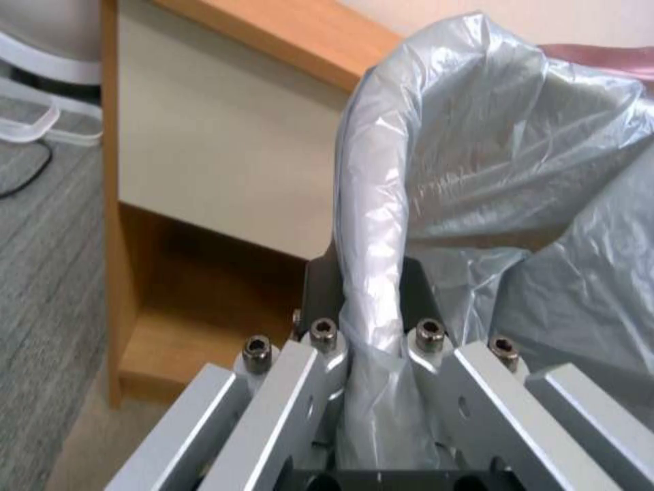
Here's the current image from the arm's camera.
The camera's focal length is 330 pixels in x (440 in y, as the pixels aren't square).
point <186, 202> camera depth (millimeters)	328
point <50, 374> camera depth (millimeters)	462
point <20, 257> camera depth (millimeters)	552
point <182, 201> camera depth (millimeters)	328
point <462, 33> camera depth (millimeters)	111
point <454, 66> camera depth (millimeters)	111
